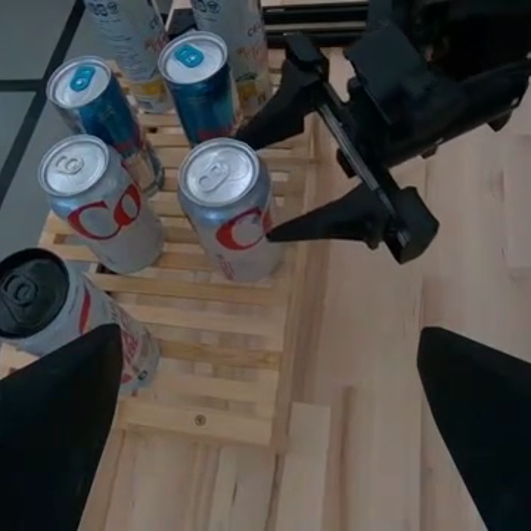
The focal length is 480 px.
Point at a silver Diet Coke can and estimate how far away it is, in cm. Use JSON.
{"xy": [232, 208], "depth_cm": 30.5}
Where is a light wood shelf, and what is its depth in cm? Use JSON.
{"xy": [207, 387], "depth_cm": 37.9}
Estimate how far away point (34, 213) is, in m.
1.850
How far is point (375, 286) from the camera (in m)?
0.565
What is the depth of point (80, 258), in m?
0.449
